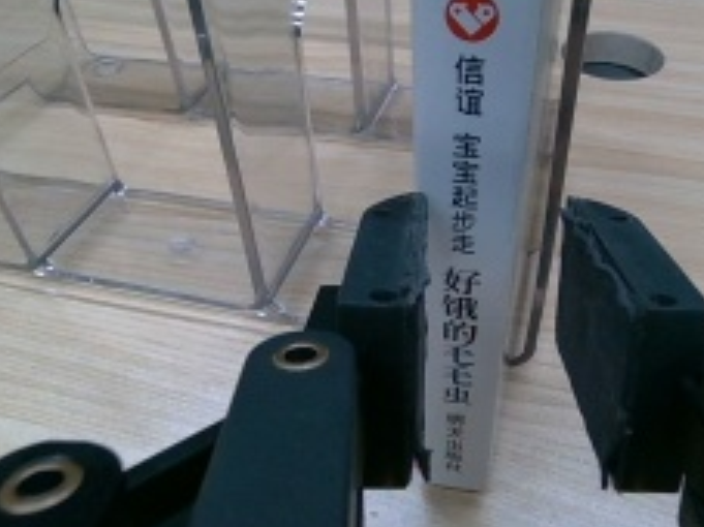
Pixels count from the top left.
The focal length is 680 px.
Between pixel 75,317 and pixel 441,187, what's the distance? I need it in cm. About 16.5 centimeters
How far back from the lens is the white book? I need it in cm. About 9.1 centimeters
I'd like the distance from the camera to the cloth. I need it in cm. No cloth in view
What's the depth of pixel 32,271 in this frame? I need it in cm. About 23.6 centimeters
